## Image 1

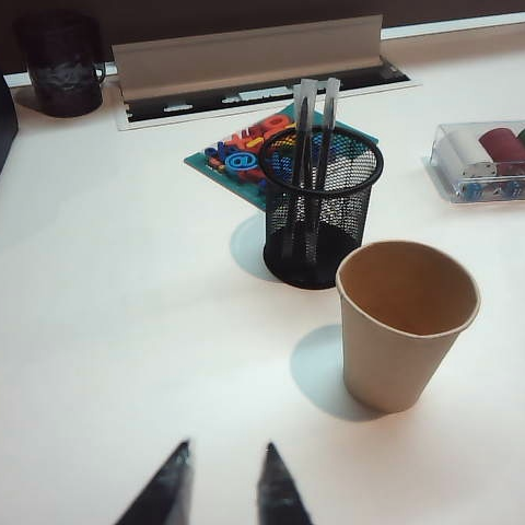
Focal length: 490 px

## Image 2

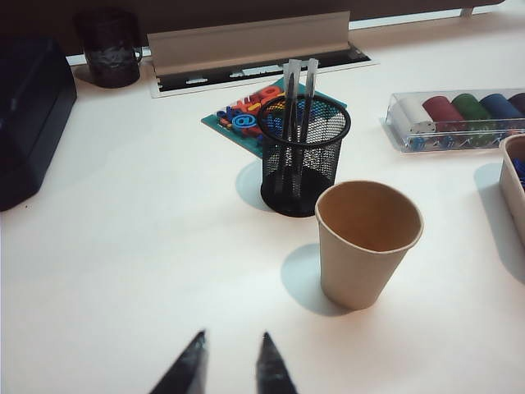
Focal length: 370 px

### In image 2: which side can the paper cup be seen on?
right

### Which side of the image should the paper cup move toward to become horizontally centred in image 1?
left

